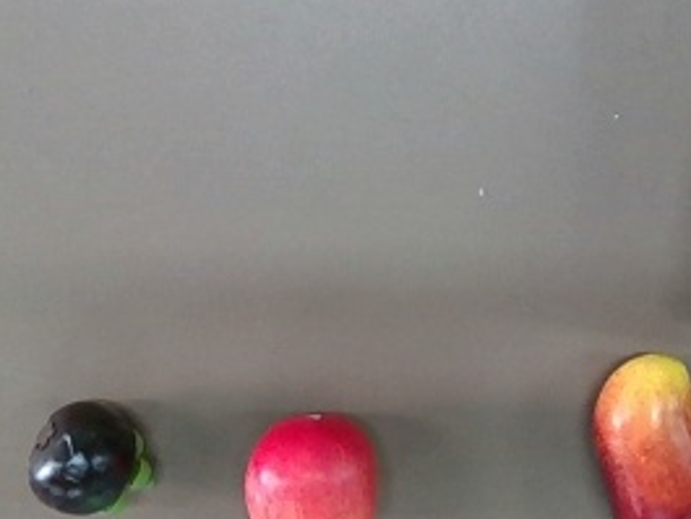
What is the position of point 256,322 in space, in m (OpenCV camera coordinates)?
(-0.052, 0.036, 0.608)

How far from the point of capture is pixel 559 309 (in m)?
0.60

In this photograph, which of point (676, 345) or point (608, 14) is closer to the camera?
point (608, 14)

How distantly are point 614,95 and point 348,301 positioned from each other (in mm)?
196

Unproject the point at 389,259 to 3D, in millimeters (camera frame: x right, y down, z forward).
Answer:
(27, -1, 597)

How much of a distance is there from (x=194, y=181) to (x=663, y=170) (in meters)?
0.27

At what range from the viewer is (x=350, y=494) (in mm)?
564

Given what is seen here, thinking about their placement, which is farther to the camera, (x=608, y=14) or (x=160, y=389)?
(x=160, y=389)

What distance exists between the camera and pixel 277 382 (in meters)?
0.61

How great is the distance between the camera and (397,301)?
602 mm

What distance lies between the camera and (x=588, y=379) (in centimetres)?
60.7

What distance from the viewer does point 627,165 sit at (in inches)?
22.91

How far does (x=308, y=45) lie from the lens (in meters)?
0.57

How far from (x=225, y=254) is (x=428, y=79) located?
15.7 cm

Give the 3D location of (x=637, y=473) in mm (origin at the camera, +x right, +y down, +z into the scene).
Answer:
(163, 118, 565)

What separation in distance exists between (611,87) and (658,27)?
43 millimetres

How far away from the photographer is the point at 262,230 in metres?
0.60

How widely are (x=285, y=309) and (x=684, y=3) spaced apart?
0.957 ft

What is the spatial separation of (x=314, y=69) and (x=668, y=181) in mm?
217

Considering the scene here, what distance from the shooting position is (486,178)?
586 mm
